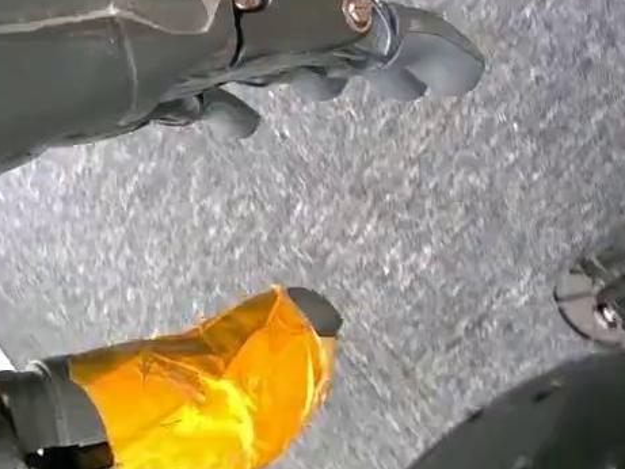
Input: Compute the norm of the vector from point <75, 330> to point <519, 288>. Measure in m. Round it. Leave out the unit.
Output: 0.94
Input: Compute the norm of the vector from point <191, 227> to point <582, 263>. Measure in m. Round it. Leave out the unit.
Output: 0.62
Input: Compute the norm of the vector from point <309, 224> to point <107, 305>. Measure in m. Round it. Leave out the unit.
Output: 0.52
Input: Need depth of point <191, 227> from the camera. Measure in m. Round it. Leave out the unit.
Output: 1.00
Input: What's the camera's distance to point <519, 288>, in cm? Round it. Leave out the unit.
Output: 73
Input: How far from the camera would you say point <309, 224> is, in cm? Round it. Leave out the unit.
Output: 88
